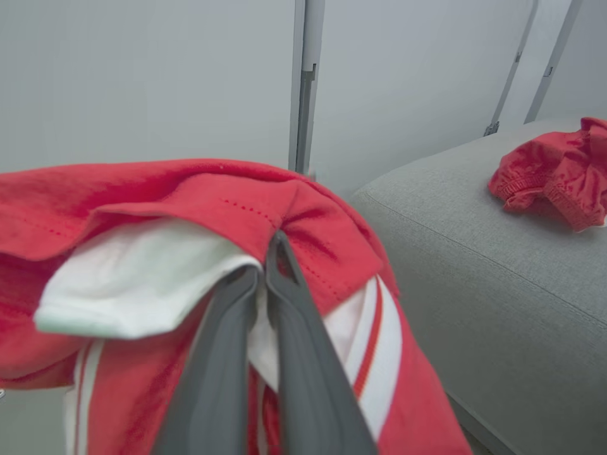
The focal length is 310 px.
How far does the point at (488,402) lie from the point of view of this shot? Answer in centimetres. Number only.

42.6

Quick one: depth of the point at (391,84)? Answer in centimetres. Number only.

85.7

Does the point at (537,320) or the point at (59,159) sit farther from the camera?

point at (59,159)

distance camera the point at (382,187)
Answer in centimetres. Number only.

55.3

How far from the point at (470,355) is the point at (59,159)? Answer in centimetres. Number only.

65.0

Estimate the camera's range to the point at (58,26). Answer in centimetres. Number only.

35.8

